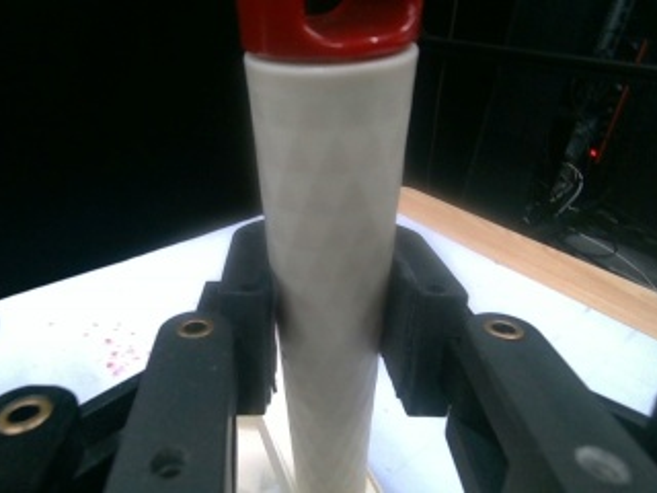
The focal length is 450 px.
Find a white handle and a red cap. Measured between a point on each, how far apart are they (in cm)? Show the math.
White handle: at (329, 237), depth ≈ 7.4 cm
Red cap: at (329, 25), depth ≈ 5.9 cm
Difference in the image plane ≈ 2.8 cm
Depth difference = 7.4 - 5.9 = 1.5 cm
Total distance = √(difference in the image plane² + depth difference²) = √(2.8² + 1.5²) = 3.2 cm
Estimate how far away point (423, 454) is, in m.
0.236
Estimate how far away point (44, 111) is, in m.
0.650
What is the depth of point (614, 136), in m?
1.617
